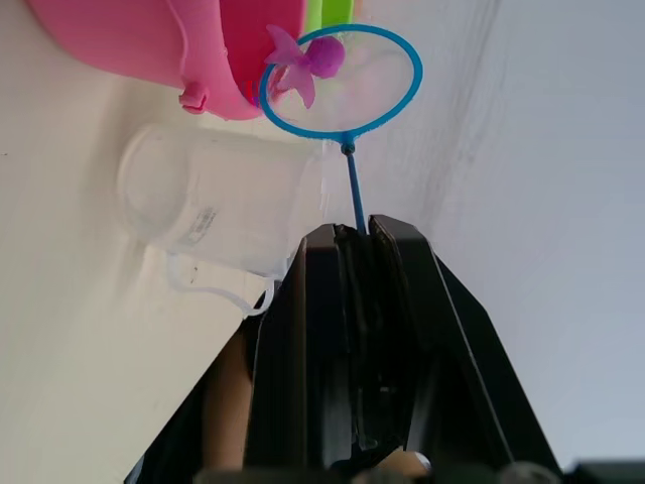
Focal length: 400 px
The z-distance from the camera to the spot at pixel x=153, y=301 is 30.0 centimeters.
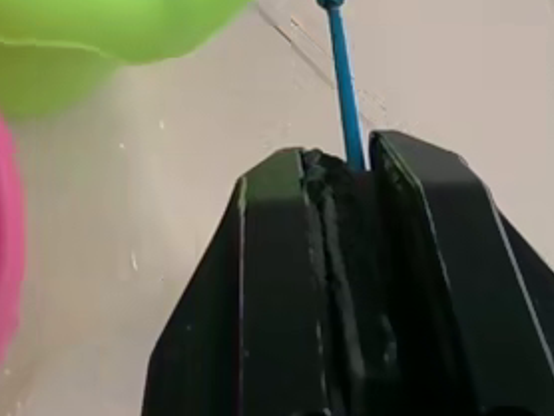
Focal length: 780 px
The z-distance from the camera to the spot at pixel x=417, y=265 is 6.8 centimeters.
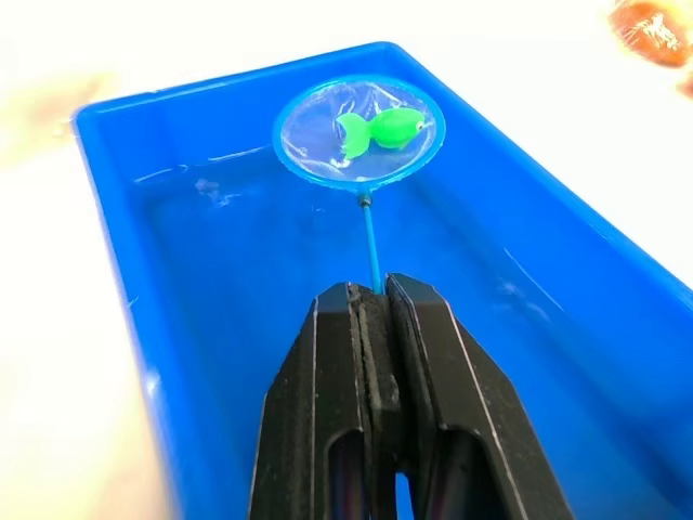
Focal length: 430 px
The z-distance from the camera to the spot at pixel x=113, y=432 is 17.0 centimeters.
